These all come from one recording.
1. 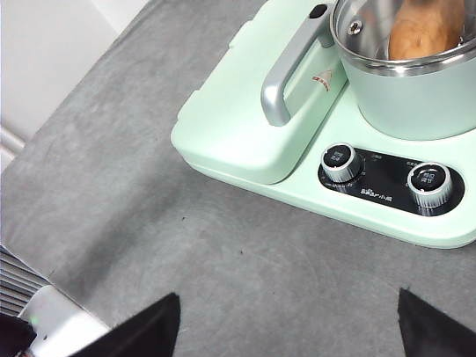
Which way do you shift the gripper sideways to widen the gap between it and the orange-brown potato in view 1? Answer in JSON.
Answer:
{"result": "left"}
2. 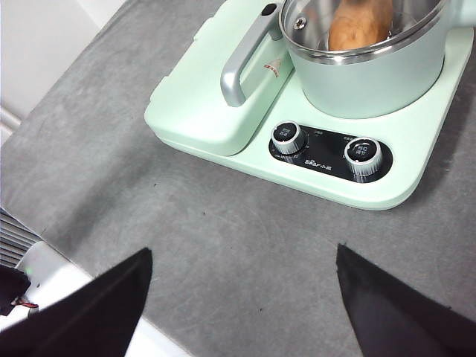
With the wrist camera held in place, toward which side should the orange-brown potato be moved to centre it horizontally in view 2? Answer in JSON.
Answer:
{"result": "left"}
